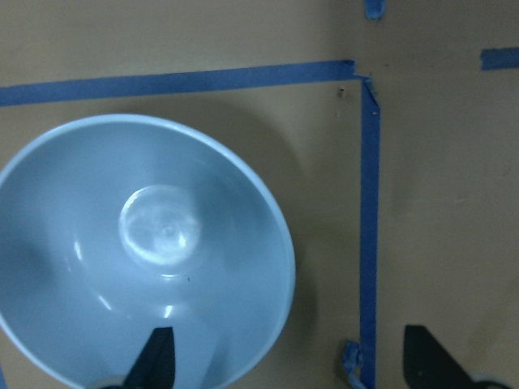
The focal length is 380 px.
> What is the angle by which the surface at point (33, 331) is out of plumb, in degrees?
20°
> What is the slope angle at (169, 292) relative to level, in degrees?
34°
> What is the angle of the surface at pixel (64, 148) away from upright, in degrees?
33°
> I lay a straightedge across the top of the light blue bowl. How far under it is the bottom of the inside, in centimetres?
4.9 cm
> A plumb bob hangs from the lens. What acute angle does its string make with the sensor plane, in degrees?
74°
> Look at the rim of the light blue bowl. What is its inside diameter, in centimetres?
12.9 cm
